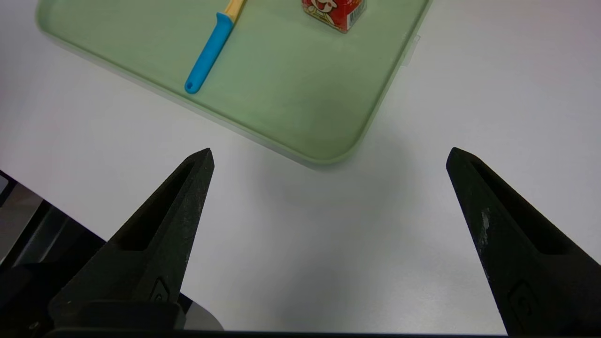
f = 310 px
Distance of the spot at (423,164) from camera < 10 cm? No
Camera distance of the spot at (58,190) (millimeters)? 290 mm
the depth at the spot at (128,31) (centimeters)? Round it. 31 cm
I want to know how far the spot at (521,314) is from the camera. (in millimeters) 72 mm
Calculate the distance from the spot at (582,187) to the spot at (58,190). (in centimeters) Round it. 44 cm
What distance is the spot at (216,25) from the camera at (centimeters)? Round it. 28 cm
